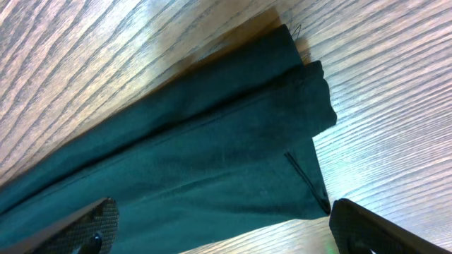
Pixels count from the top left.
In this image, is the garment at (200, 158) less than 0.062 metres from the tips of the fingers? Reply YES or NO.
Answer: NO
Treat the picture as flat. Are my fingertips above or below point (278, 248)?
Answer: above
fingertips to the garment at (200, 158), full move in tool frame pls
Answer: left by 0.021 metres / down by 0.036 metres / forward by 0.096 metres
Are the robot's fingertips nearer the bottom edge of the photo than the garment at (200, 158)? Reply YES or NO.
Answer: YES
